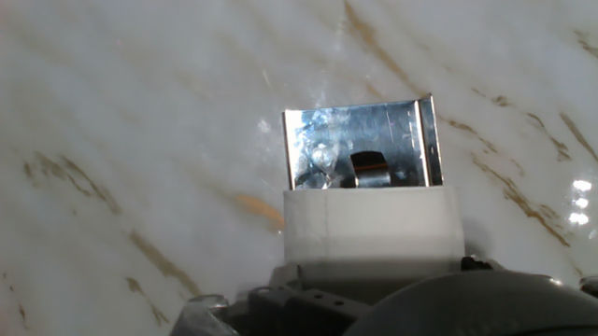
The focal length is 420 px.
Give me the range from the camera to the spot @ (360, 140). I need it in centimetres. Digits only. 29.2
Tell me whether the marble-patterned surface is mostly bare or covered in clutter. The marble-patterned surface is mostly bare.
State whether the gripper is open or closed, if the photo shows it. I can't tell for sure, because the gripper's jaws aren't clearly visible in the photo.
How far back from the lens is the spot at (428, 157) in centimetres? Digits only. 29.3
Give the depth of the spot at (521, 130) relative to the camera. I need it in centimetres. Digits only. 29.8
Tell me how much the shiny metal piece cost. I can't tell what the shiny metal piece cost from a photo.
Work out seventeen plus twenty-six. Forty-three
